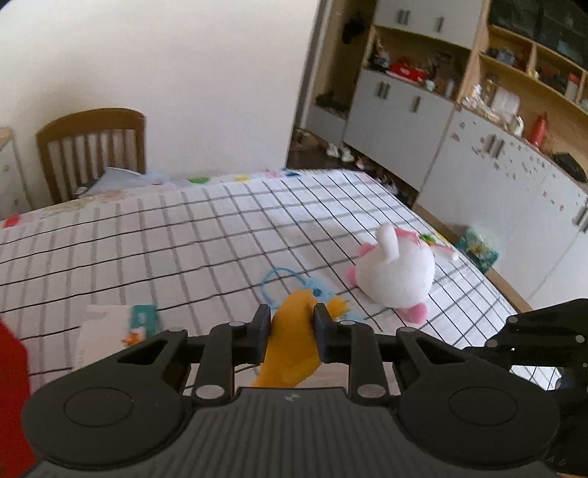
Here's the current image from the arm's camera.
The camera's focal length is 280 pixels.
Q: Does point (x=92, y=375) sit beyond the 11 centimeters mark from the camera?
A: No
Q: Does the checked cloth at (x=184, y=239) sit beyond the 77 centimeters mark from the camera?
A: No
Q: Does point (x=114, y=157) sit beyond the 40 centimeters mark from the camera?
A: Yes
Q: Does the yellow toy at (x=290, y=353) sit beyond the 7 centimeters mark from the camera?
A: Yes
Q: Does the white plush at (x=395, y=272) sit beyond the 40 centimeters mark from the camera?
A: No
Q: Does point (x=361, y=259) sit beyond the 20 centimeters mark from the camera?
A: Yes
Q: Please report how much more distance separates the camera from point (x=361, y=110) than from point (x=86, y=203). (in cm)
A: 187.2
